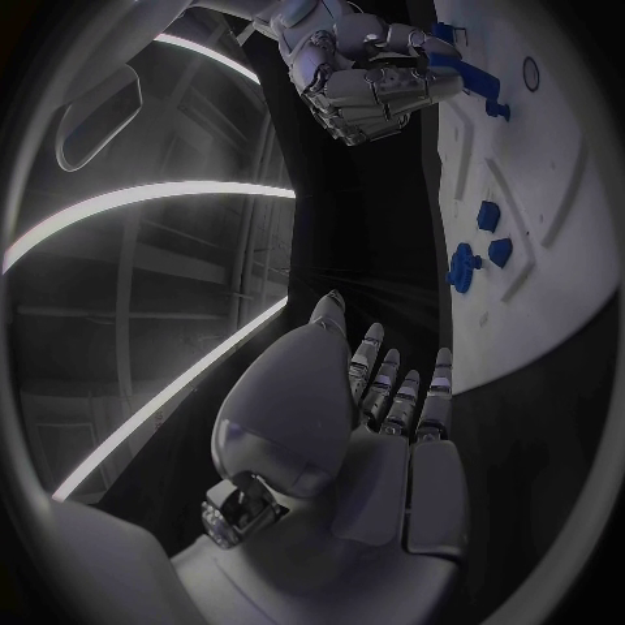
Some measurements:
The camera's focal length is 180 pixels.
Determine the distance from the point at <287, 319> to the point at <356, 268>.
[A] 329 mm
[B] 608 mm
B

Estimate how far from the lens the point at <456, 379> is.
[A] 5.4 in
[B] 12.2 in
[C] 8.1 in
C

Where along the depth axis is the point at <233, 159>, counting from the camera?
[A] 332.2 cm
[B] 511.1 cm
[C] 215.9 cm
C

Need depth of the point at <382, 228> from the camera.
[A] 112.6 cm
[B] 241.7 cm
A

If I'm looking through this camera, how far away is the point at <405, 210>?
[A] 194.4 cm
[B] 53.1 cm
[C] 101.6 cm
C

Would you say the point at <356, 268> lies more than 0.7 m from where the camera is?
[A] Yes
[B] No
A

